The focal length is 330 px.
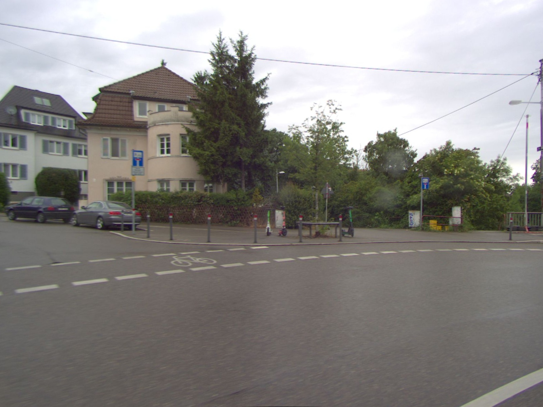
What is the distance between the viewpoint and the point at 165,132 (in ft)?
78.8

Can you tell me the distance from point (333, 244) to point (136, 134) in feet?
66.3

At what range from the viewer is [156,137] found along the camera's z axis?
24200mm

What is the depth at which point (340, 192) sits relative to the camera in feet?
98.3

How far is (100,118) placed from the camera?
24820 millimetres

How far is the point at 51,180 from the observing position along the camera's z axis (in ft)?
113

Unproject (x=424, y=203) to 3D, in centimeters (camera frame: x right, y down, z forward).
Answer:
(986, -2, 2119)

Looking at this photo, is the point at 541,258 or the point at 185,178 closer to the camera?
the point at 541,258

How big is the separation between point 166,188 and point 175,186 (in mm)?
613

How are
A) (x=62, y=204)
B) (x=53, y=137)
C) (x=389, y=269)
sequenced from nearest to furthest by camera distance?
(x=389, y=269), (x=62, y=204), (x=53, y=137)

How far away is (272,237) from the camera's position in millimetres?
12373

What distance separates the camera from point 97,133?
979 inches

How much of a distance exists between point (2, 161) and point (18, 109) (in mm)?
6404

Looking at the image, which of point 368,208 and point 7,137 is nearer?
point 368,208

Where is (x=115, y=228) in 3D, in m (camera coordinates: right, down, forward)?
(-6.95, 1.07, 15.14)

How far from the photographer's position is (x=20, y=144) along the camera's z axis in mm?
34676

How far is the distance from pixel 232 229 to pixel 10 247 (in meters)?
9.50

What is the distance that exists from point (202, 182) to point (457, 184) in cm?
1691

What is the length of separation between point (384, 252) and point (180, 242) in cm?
617

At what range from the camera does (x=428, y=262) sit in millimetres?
7910

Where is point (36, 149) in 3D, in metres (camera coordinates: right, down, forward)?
(-24.93, -5.56, 36.58)

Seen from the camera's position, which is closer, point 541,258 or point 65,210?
point 541,258

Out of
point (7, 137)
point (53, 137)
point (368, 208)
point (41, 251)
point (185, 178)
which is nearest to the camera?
point (41, 251)
